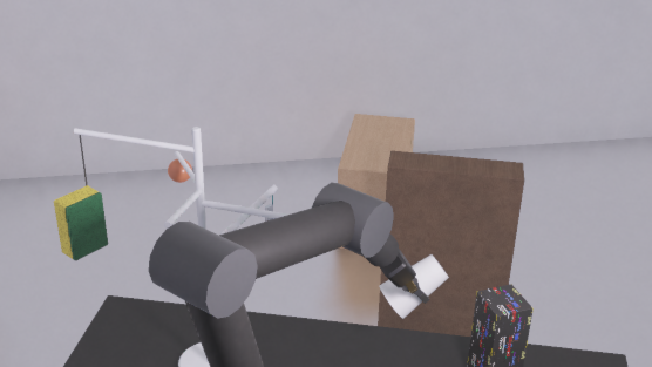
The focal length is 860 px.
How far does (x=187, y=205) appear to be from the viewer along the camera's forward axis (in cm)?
133.8

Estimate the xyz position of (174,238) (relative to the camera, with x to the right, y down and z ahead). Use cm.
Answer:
(-17.6, 6.4, 99.4)

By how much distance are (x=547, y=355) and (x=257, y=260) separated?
2.783ft

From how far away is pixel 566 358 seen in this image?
166.5 cm

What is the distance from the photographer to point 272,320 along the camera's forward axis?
1749mm

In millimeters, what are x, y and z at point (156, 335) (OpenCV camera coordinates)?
(-335, 302, 1702)

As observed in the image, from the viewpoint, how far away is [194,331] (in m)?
1.72

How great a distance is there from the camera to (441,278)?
150.1cm

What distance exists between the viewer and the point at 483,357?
5.043 feet

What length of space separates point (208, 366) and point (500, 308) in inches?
21.74

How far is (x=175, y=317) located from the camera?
5.752 feet

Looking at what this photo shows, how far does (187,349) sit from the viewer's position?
5.402 ft

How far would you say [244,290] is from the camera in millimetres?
1011

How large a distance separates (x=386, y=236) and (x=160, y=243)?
40.1 centimetres

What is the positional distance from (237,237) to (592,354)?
0.94 m

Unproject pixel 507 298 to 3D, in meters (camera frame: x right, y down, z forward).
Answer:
(0.320, 0.203, 1.507)

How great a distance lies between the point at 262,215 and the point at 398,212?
4.242 feet
